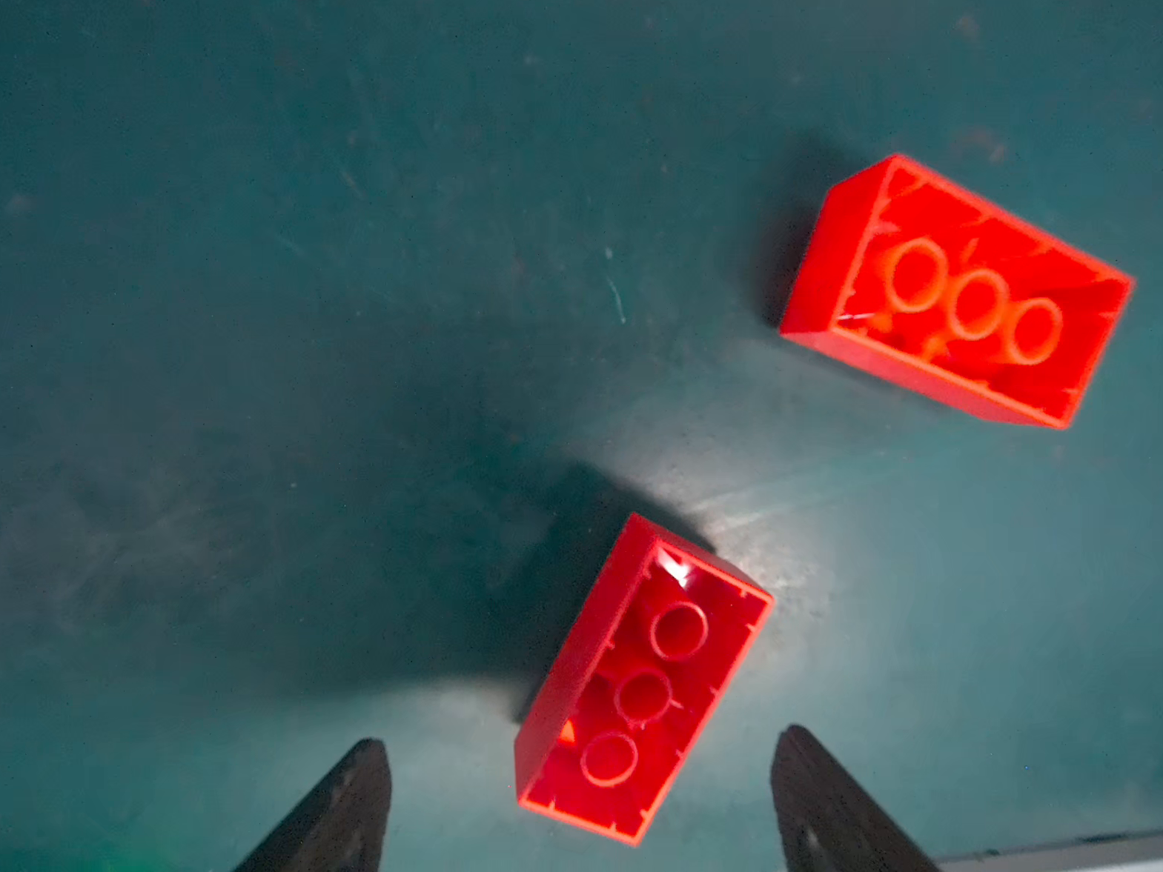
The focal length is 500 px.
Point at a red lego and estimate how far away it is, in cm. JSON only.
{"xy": [955, 302], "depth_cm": 10.7}
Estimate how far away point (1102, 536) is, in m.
0.15
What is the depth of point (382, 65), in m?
0.10
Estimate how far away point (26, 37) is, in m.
0.09
